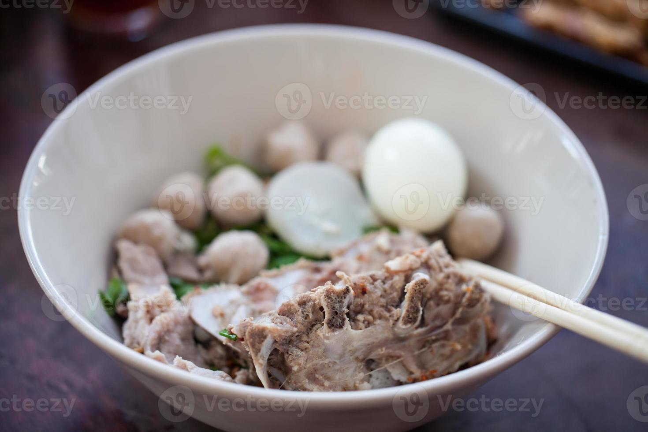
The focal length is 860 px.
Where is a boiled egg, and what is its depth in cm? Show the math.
Pixel: (414, 175)
Endpoints: (396, 121), (433, 230)
Size in the image = √((433 − 396)² + (230 − 121)²) = 115 px
Physical size ≈ 4.9 cm
Distance from the camera = focal length × physical size ÷ size in the image = 860 × 4.9 ÷ 115 = 36.6 cm
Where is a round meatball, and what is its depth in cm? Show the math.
Pixel: (234, 257)
Endpoints: (200, 267), (267, 248)
Size in the image = √((267 − 200)² + (267 − 248)²) = 70 px
Physical size ≈ 2.8 cm
Distance from the camera = focal length × physical size ÷ size in the image = 860 × 2.8 ÷ 70 = 34.4 cm
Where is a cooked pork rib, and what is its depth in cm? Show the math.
Pixel: (373, 327)
Endpoints: (251, 354), (488, 302)
Size in the image = √((488 − 251)² + (354 − 302)²) = 243 px
Physical size ≈ 8.2 cm
Distance from the camera = focal length × physical size ÷ size in the image = 860 × 8.2 ÷ 243 = 29.0 cm
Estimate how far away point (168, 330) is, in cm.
30.5
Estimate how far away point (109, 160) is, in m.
0.353
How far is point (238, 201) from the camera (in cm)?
36.4
